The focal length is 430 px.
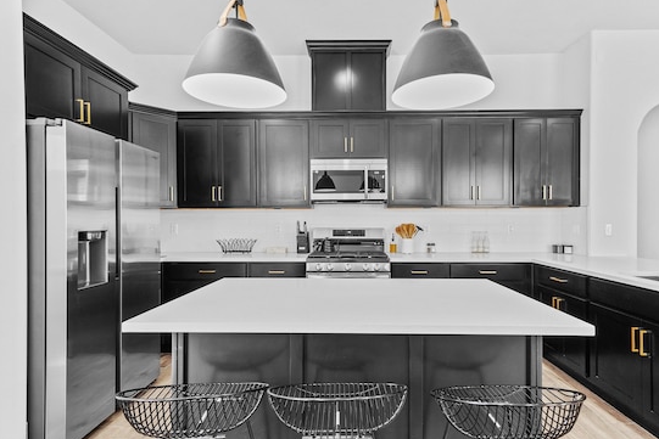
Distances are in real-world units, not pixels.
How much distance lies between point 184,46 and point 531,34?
3484 mm

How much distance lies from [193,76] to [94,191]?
140 cm

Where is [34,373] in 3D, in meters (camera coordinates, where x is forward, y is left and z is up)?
(2.45, 1.59, -0.84)

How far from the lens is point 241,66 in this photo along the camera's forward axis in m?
1.66

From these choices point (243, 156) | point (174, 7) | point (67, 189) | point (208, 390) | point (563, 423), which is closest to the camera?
point (563, 423)

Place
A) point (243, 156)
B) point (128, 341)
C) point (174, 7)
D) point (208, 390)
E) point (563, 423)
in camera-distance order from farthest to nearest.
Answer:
point (243, 156), point (174, 7), point (128, 341), point (208, 390), point (563, 423)

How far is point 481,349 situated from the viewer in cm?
182

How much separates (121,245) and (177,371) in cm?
144

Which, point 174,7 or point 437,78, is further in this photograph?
point 174,7

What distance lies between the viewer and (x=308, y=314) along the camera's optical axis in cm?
173

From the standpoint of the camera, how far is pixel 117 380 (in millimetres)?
2978

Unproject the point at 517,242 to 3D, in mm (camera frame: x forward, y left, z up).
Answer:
(4652, -2057, -253)

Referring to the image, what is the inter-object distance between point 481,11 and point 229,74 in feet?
9.39

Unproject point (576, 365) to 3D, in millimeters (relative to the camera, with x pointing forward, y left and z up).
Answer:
(3323, -1948, -1151)

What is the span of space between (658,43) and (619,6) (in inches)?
30.1

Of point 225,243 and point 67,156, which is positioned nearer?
point 67,156

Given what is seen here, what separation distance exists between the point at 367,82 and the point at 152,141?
2.22 metres

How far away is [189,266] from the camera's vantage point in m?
4.26

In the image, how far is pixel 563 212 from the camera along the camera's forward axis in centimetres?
455

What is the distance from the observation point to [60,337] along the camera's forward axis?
2454 mm

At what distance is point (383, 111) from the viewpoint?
4365 millimetres

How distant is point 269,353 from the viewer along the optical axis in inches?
73.8

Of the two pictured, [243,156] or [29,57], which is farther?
[243,156]
